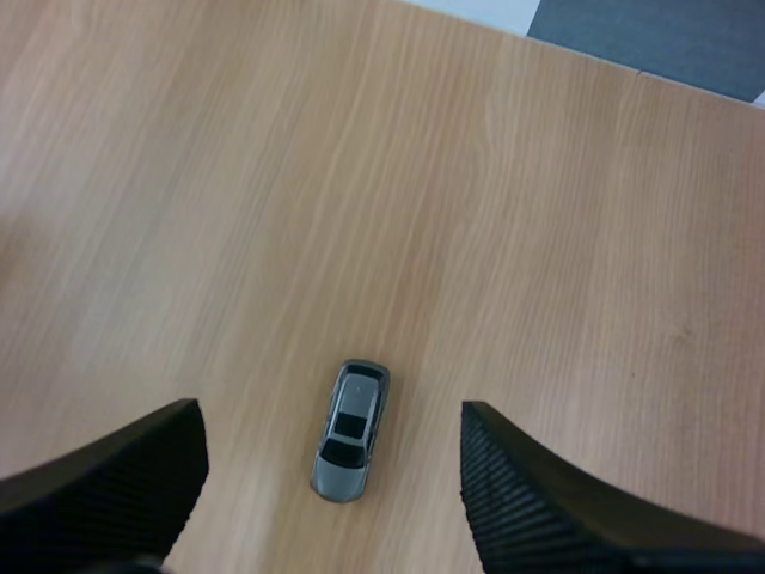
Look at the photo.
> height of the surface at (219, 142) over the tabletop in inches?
0.0 in.
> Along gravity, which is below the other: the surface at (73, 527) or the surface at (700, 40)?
The surface at (700, 40).
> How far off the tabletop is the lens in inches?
9.7 in.
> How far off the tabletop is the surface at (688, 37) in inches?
1.1 in.
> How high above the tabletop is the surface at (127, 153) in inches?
0.0 in.
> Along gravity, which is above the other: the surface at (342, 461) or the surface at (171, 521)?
The surface at (171, 521).
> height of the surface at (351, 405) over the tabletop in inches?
0.8 in.
